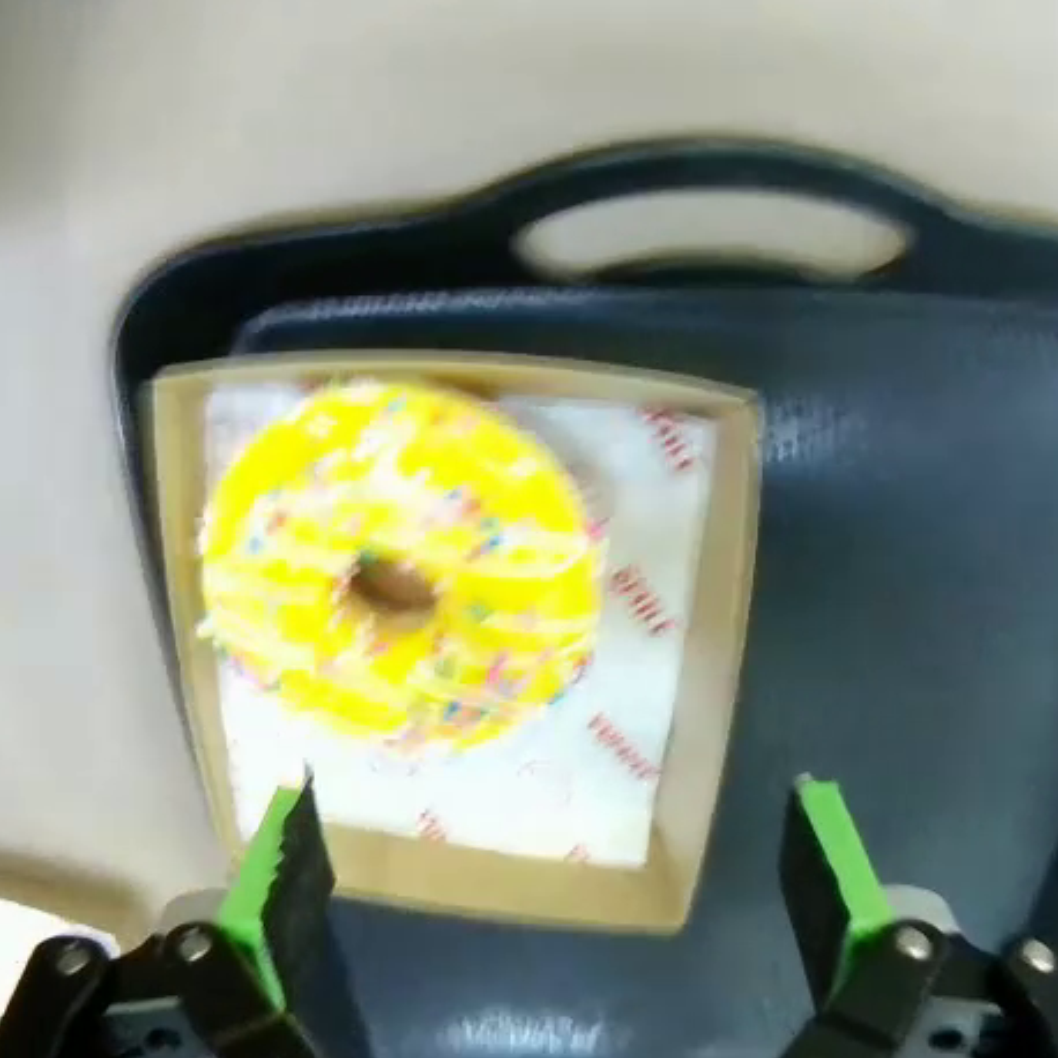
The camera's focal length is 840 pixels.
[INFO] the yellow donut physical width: 4 inches
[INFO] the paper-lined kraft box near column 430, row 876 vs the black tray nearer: the black tray
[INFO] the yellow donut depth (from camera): 7 inches
